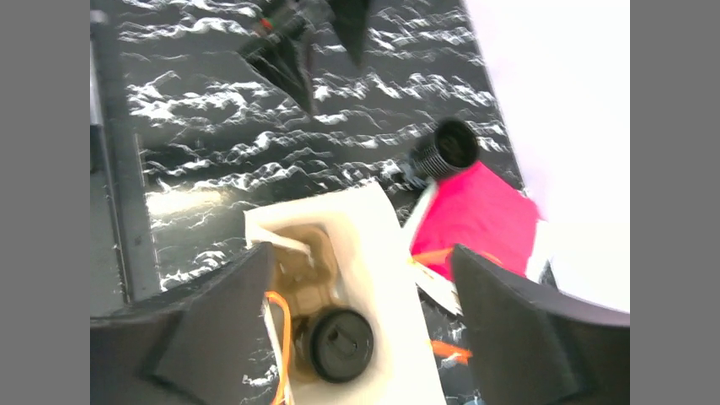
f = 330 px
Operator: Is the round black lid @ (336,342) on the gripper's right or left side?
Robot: left
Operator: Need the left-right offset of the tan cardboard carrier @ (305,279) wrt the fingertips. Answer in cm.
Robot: left 8.5 centimeters
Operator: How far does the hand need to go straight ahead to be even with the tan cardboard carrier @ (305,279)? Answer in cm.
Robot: approximately 15.5 centimeters
